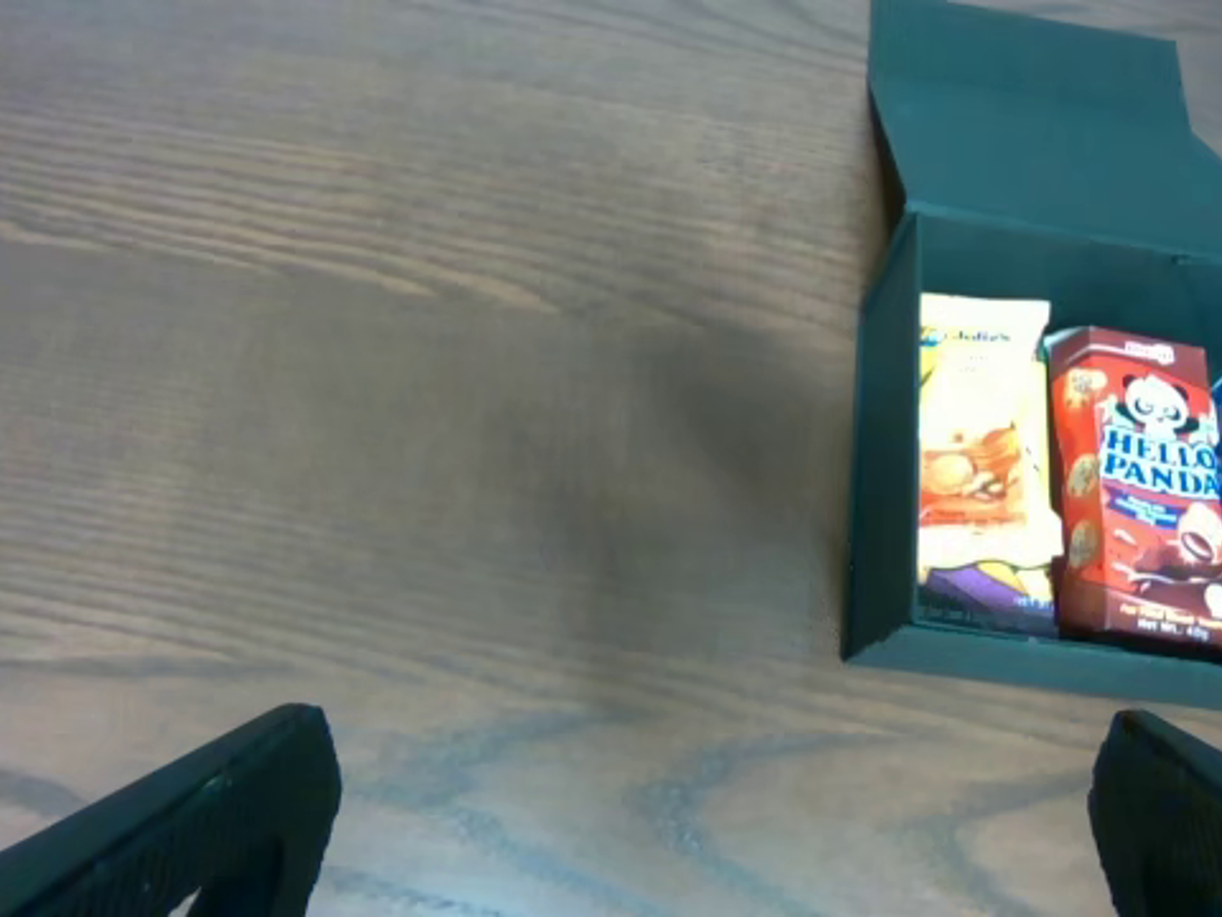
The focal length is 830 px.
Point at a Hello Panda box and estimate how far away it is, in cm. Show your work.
Position in the image: (1136, 419)
Edges: (1061, 493), (1221, 488)
Span in the image = sqrt((1221 - 1061)**2 + (493 - 488)**2) = 160 px
Actual span ~ 6.7 cm
Depth = focal length * actual span / span in the image = 830 * 6.7 / 160 = 34.8 cm
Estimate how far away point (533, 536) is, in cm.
36.1
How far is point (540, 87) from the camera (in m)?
0.459
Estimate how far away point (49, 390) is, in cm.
36.3
